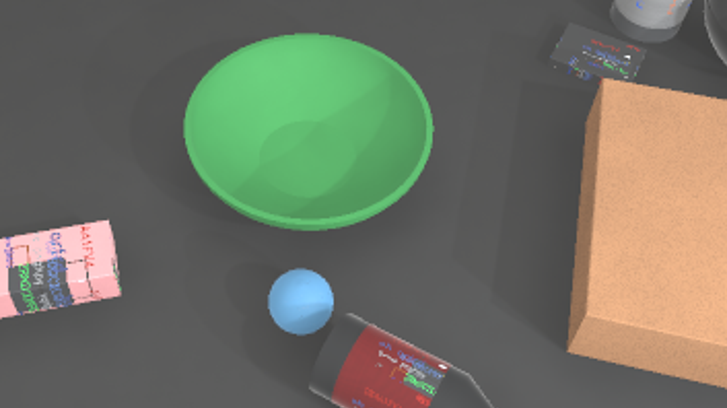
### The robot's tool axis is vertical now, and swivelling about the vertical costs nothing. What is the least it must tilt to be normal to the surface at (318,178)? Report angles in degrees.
0

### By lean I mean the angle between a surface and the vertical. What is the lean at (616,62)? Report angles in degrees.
90

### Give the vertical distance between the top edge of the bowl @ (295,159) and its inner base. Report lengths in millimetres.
40

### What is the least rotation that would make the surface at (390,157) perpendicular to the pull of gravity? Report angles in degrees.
32

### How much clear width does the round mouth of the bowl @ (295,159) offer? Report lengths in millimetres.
160

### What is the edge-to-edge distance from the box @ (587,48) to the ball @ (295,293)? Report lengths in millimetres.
270

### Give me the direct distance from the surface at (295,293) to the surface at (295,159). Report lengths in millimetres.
134

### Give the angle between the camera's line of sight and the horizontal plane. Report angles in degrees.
54

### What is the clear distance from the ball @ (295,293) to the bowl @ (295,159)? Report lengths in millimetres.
26

